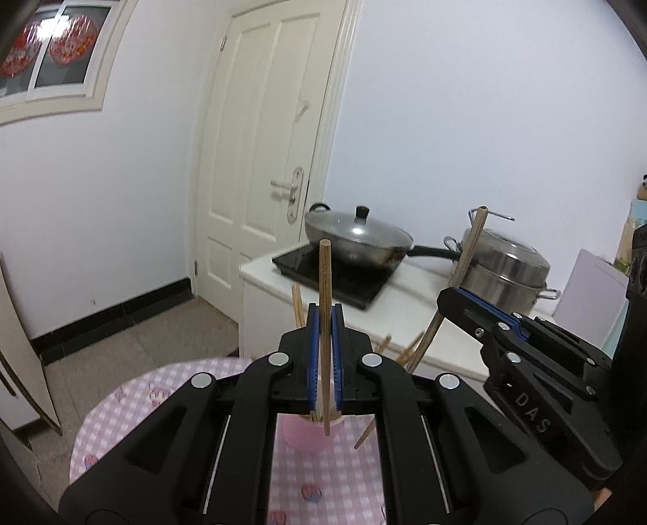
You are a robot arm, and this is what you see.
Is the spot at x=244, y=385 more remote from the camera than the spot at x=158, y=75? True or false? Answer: false
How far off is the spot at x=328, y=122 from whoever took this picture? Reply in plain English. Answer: The depth is 912mm.
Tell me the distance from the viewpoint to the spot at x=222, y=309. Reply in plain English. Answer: About 1554mm from the camera.
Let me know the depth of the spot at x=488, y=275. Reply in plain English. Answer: The camera is 486mm from the spot at x=488, y=275.
